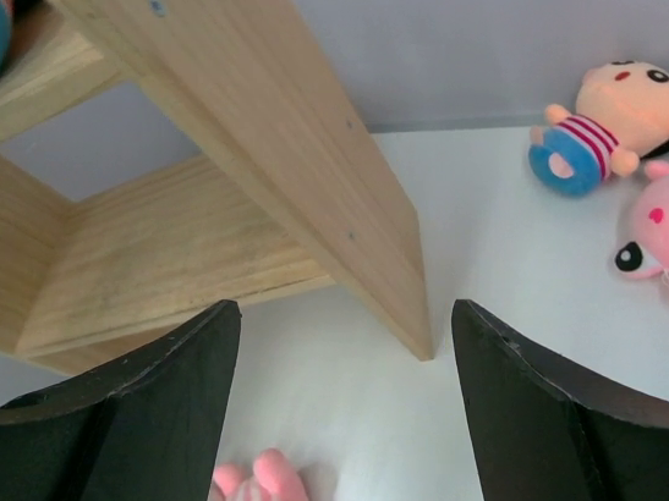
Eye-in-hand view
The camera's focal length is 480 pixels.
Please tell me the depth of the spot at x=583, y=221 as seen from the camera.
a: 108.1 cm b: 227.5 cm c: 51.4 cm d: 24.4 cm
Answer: c
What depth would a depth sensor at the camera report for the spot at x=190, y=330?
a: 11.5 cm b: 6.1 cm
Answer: a
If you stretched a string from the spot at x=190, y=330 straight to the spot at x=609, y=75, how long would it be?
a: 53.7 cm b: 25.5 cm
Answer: a
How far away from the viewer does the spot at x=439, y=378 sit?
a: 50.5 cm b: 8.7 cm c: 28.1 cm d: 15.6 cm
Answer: a
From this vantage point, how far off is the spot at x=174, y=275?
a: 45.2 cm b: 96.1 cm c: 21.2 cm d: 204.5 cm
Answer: a
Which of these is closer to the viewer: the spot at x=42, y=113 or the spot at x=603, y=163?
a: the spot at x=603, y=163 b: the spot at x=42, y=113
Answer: b
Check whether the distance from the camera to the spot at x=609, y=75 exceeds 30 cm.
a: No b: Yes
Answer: b
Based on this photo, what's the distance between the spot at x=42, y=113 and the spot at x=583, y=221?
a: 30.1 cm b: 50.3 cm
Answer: b
